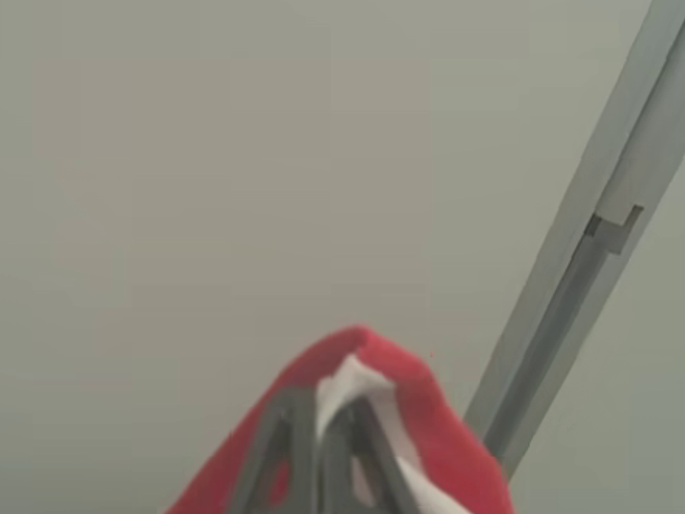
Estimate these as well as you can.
Prompt: Distance from camera to the surface at (480, 244) minus distance to the surface at (330, 36): what is it?
[A] 0.085 m [B] 0.181 m
Response: [A] 0.085 m

Prompt: Depth check: which is nearer the camera, the surface at (480, 323) or the surface at (403, 134)?
[A] the surface at (480, 323) [B] the surface at (403, 134)
Response: [B] the surface at (403, 134)

Prompt: Report the depth value at the surface at (75, 180).
[A] 0.365 m [B] 0.169 m [C] 0.248 m
Response: [A] 0.365 m

Prompt: the depth at the surface at (522, 255)?
[A] 0.468 m [B] 0.909 m
Response: [A] 0.468 m

Prompt: Say the depth of the surface at (514, 298).
[A] 0.484 m [B] 0.830 m
Response: [A] 0.484 m

Prompt: Using depth, how far is the surface at (480, 244) from the surface at (403, 134)?
[A] 0.025 m [B] 0.172 m [C] 0.090 m [D] 0.047 m
Response: [C] 0.090 m

